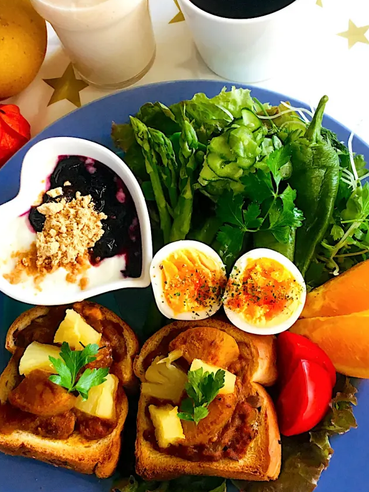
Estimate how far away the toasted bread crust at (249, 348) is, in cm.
32.7
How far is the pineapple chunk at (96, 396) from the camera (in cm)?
31.4
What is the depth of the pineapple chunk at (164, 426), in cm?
30.3
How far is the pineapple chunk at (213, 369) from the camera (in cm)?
30.1
